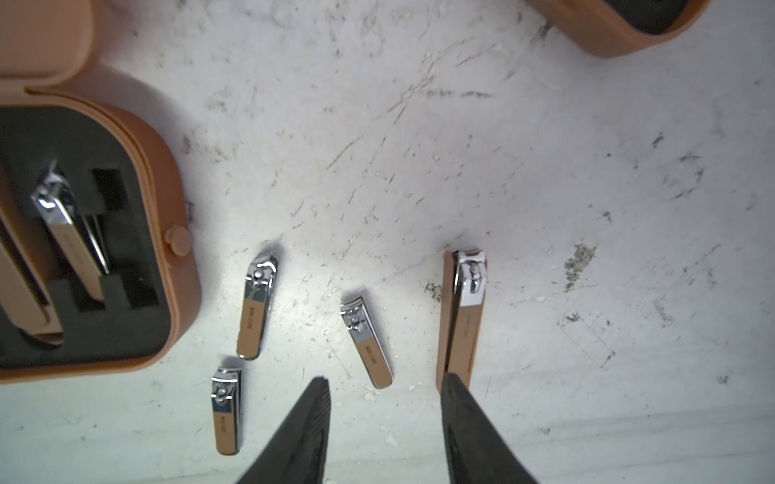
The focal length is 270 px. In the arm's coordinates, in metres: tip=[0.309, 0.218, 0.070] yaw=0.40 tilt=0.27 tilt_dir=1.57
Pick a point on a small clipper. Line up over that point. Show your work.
Small clipper: pixel (353, 311)
Going straight down, the gripper lands at: (374, 316)
Gap right in the picture ≈ -0.010 m
Gap up in the picture ≈ 0.007 m
Picture right, in the arm's axes = (cos(yaw), sin(yaw)) = (cos(0.40), sin(0.40)) = (0.921, 0.389)
Picture up, in the arm's axes = (-sin(yaw), cos(yaw)) = (-0.389, 0.921)
Move = gap right * picture right + gap up * picture up = -0.010 * (0.921, 0.389) + 0.007 * (-0.389, 0.921) = (-0.012, 0.003) m
Goal = tip + move = (0.309, 0.218) + (-0.012, 0.003) = (0.297, 0.221) m
Length of the move = sqrt((-0.012)^2 + 0.003^2) = 0.012 m
Lined up before the move (within 0.02 m)? 0.012 < 0.02, so yes
